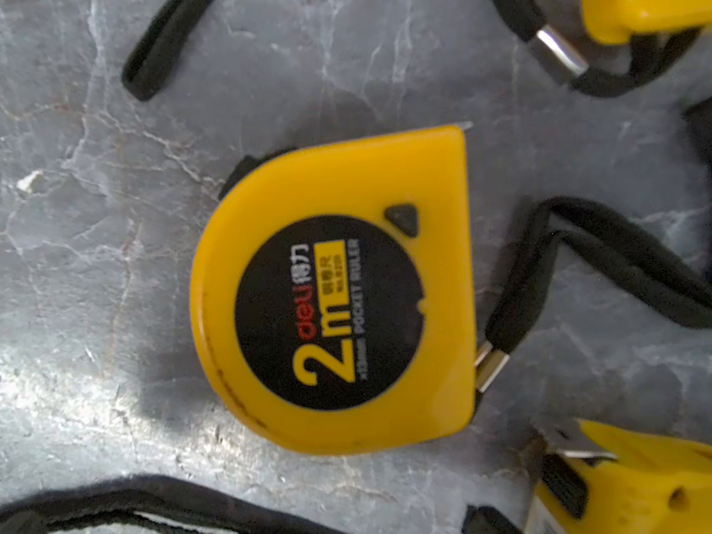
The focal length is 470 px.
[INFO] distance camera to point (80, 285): 108 millimeters
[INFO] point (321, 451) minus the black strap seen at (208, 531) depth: -28 millimeters
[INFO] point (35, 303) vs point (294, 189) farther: Point (35, 303)
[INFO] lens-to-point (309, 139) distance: 110 millimeters
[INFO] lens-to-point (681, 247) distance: 124 millimeters
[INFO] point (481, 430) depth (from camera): 126 millimeters
